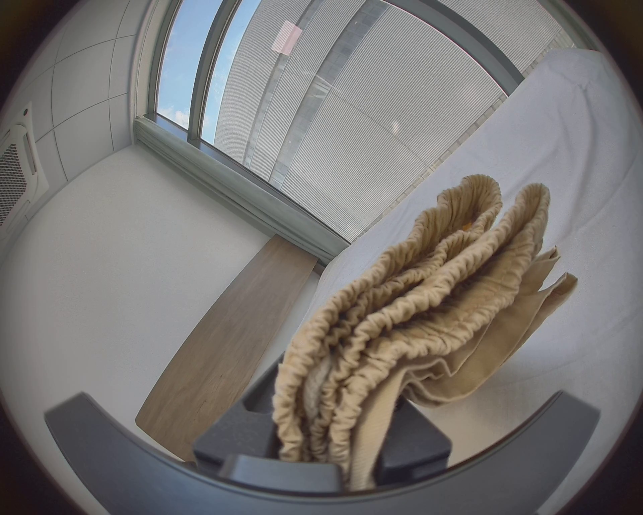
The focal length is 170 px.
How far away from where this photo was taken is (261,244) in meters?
1.29

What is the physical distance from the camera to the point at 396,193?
3.064 feet

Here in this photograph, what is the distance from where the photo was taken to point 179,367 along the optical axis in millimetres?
610

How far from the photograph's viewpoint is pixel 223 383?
2.193ft

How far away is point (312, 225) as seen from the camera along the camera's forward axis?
1.17 m

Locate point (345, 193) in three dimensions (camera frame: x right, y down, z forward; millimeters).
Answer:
(156, -415, 1070)

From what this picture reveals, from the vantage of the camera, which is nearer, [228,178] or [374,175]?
[374,175]

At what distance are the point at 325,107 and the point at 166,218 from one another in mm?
1279

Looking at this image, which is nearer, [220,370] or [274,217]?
[220,370]

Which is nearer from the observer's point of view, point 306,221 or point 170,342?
point 170,342

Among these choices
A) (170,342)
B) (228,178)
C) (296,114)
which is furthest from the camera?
(228,178)

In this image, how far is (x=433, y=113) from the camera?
1.925ft

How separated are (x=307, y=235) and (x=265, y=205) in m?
0.35

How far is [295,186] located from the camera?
117.6 cm

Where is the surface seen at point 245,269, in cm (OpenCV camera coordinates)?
(-48.7, 7.0, 106.3)

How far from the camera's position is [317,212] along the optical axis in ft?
4.08

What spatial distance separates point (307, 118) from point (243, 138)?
0.53m

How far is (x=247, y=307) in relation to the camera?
941 millimetres

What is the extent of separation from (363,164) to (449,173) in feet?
1.70

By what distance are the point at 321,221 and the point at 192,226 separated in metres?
0.97

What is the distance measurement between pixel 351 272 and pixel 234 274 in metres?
0.76

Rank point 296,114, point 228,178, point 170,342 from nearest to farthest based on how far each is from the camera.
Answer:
point 170,342 < point 296,114 < point 228,178

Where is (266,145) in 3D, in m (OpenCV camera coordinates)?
(-0.380, -0.781, 1.038)
